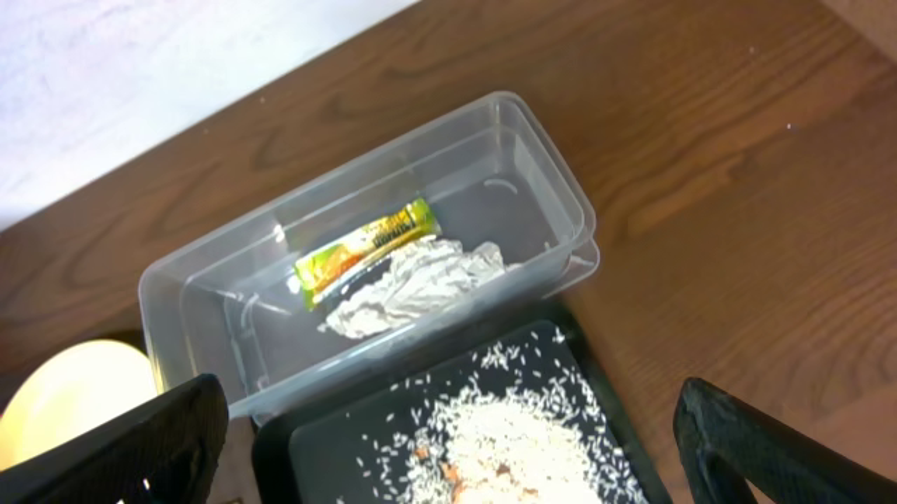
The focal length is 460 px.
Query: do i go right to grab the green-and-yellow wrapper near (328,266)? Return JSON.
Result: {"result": false}
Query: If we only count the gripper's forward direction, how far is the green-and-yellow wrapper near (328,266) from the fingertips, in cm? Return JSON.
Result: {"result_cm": 28.5}
